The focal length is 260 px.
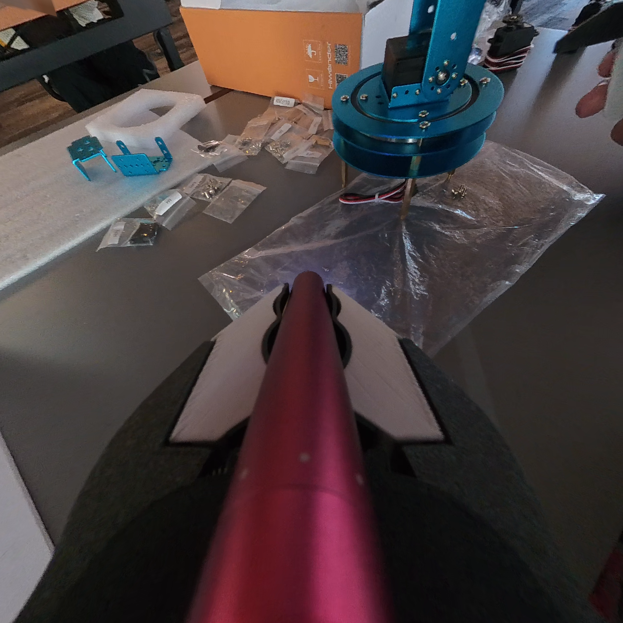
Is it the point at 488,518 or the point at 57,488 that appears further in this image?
the point at 57,488

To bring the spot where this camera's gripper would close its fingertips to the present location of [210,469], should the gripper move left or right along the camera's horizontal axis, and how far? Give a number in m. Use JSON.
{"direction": "left", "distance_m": 0.023}

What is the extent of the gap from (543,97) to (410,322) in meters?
0.34

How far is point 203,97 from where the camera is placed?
1.353ft

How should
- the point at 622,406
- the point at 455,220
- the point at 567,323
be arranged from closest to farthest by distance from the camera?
1. the point at 622,406
2. the point at 567,323
3. the point at 455,220

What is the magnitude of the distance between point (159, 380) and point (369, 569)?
18.9cm

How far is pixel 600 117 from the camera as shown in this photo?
274mm

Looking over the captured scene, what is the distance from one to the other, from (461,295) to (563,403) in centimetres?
8.5

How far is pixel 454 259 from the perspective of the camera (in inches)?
8.19

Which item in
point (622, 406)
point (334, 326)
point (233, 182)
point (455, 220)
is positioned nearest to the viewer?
point (334, 326)

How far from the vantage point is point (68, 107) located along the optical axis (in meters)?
2.38

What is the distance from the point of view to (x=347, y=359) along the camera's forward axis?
8.9cm

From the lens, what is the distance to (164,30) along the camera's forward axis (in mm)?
1048

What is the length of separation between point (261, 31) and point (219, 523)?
46.8 cm

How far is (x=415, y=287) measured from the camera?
0.20 m

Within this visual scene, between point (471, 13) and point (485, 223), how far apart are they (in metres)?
0.13

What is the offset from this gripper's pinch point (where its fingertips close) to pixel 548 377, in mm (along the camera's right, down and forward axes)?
(144, 55, 6)

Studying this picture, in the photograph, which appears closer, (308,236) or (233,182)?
(308,236)

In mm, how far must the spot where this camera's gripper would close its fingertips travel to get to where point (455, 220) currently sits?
160

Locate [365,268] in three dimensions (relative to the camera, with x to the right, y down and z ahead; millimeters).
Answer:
(44, -35, 214)

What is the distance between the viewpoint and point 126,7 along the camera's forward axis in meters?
0.81

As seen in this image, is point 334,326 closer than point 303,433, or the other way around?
point 303,433

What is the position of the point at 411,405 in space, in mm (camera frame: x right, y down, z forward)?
(27, 25, 71)

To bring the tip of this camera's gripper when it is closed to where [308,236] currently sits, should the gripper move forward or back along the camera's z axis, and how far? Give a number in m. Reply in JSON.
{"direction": "forward", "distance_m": 0.086}

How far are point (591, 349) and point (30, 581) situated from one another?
1.139 feet

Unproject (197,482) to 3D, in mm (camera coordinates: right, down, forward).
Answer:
(-22, 34, 51)

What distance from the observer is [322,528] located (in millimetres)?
41
